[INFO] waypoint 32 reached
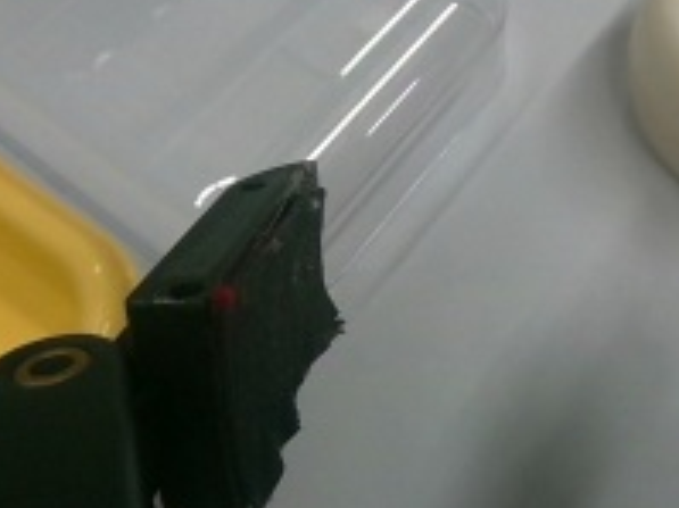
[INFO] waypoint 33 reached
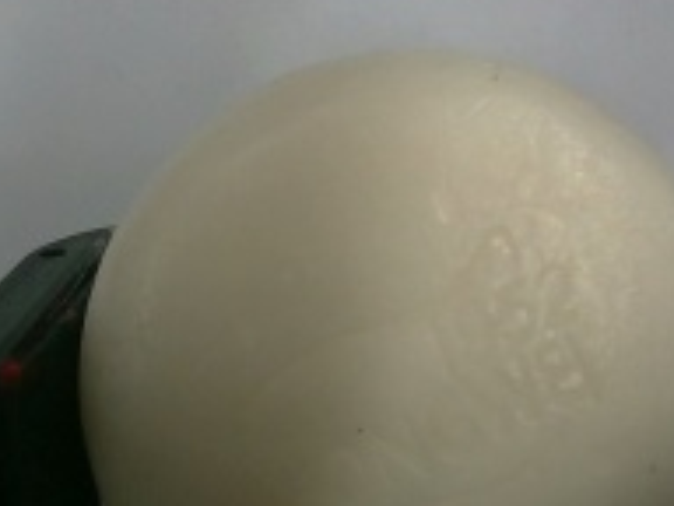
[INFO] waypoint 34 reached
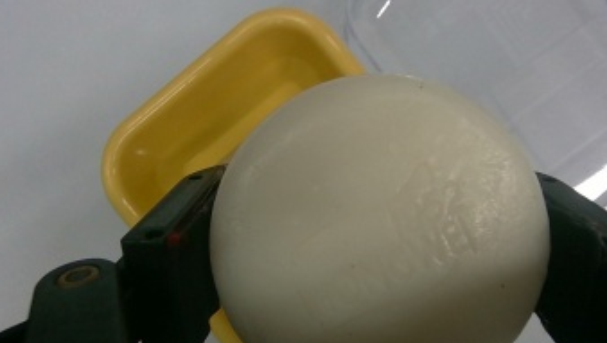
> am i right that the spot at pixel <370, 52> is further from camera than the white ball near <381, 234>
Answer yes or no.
Yes.
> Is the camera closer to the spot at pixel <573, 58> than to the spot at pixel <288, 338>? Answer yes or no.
No.
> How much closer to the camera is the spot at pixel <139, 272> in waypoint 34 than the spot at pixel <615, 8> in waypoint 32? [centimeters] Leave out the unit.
10.2
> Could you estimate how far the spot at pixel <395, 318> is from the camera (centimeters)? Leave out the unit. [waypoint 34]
6.5
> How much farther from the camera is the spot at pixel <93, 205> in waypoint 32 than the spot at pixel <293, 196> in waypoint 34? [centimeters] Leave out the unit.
10.6
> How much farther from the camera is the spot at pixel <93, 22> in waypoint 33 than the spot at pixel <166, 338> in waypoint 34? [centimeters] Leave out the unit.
5.3
